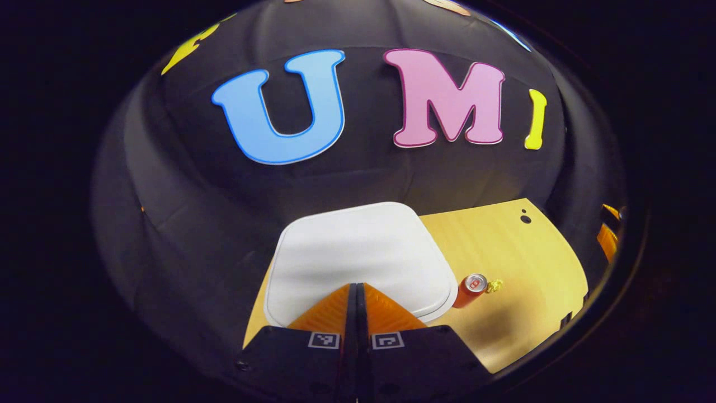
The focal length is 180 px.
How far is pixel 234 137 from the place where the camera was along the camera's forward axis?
0.352 metres

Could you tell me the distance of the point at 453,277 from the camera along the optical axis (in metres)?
0.156

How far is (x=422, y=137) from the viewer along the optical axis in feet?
1.333

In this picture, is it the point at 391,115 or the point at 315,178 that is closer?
the point at 391,115

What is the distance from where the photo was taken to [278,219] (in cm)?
60.2

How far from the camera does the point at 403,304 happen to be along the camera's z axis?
14.0cm

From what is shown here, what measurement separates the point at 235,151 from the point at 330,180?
292 mm

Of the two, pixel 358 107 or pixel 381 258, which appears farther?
pixel 358 107

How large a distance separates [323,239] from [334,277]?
0.075m

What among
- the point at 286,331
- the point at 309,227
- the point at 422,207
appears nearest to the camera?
the point at 286,331

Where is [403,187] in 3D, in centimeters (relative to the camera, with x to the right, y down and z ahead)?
(13.9, -6.1, 52.9)

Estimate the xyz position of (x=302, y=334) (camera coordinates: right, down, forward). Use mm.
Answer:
(-27, 71, 63)

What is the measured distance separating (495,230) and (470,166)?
29.9 centimetres

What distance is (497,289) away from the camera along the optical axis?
0.318 meters

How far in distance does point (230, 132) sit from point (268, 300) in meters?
0.445

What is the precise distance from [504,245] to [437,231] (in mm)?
271

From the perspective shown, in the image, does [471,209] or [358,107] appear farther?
[471,209]

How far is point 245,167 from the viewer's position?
1.396 feet

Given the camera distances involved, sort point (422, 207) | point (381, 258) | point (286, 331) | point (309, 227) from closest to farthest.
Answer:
1. point (286, 331)
2. point (381, 258)
3. point (309, 227)
4. point (422, 207)

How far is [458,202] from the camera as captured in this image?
0.587m

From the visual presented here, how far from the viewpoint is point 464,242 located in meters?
0.507

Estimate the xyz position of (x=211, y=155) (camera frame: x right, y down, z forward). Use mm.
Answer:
(-425, -163, 372)

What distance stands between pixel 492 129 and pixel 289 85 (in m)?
0.550
